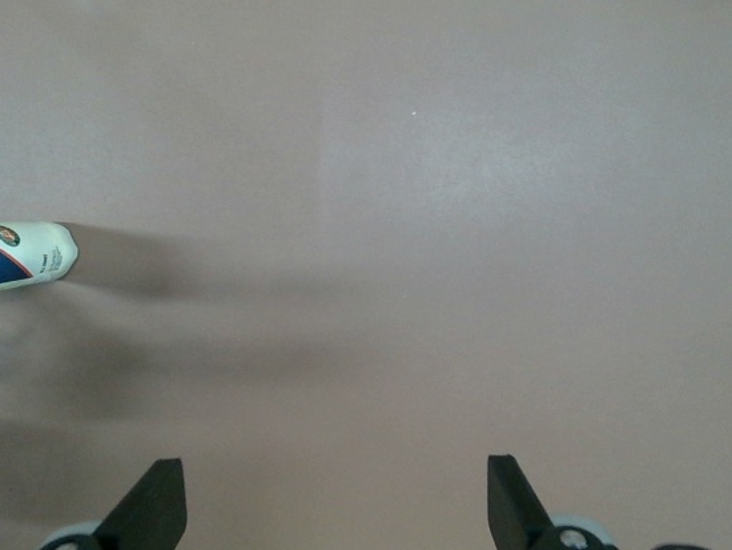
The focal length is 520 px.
Q1. Find the can and give the pixel.
A1. x=1, y=260

Q2. 100 cm — is the surface at x=427, y=121 closer than that to the camera? Answer yes or no.
A2. Yes.

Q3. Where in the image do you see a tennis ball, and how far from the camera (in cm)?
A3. Not in the image.

